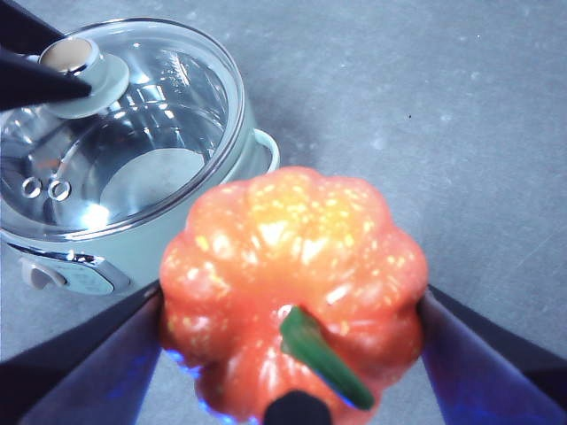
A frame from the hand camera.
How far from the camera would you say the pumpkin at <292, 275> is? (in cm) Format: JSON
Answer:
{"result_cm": 9.7}
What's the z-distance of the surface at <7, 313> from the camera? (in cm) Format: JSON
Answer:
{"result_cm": 40.3}
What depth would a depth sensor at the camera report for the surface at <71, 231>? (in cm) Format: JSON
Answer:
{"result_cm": 28.7}
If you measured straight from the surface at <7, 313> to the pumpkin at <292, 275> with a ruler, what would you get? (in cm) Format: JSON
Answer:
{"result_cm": 42.8}
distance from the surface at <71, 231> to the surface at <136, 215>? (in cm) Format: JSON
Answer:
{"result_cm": 4.7}
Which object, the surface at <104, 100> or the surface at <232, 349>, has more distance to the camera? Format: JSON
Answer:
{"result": "surface at <104, 100>"}
